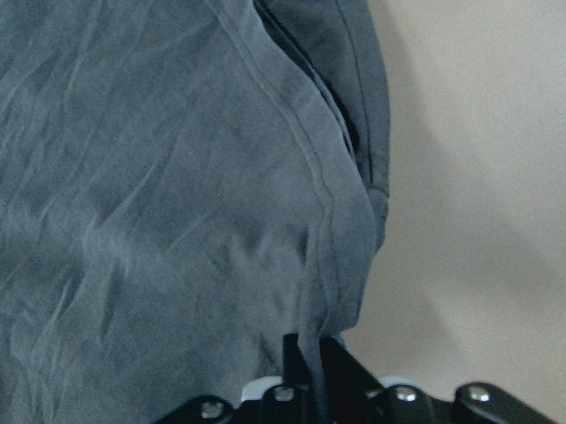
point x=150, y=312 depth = 223 millimetres
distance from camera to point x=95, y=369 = 230 millimetres
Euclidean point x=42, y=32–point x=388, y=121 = 229 millimetres
